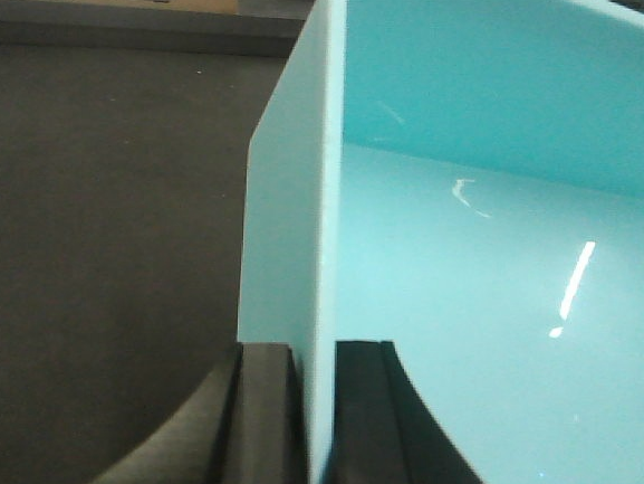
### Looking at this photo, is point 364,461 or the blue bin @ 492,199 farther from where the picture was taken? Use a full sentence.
Seen from the camera, of point 364,461 and the blue bin @ 492,199 the further one is the blue bin @ 492,199.

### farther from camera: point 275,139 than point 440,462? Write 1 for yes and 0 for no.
1

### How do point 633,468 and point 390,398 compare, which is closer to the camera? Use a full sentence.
Of point 390,398 and point 633,468, the one nearer the lens is point 390,398.

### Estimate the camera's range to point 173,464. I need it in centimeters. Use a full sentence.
The photo places point 173,464 at a depth of 7.6 centimetres.

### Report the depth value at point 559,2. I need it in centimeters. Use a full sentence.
The camera is separated from point 559,2 by 16.7 centimetres.

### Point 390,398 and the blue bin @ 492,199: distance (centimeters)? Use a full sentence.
The estimated distance from the blue bin @ 492,199 to point 390,398 is 18.5 centimetres.

